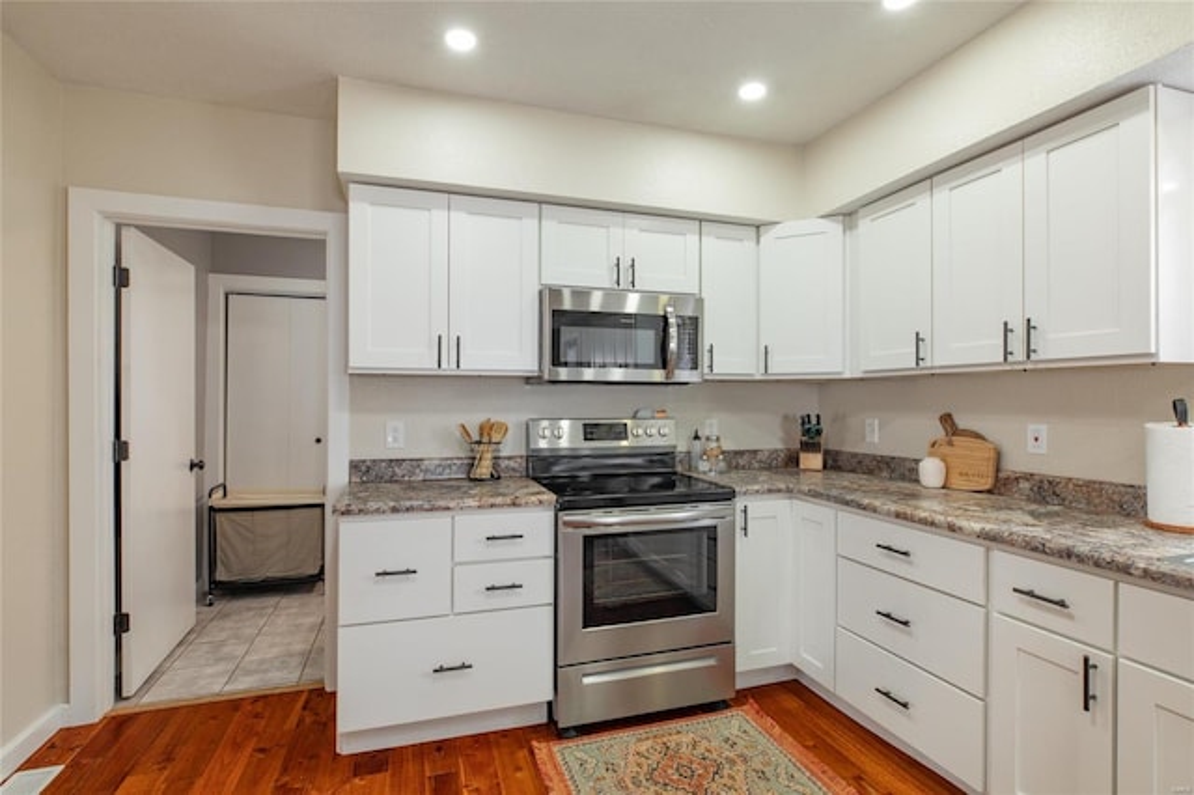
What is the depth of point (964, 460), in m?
2.359
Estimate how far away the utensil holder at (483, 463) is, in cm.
262.7
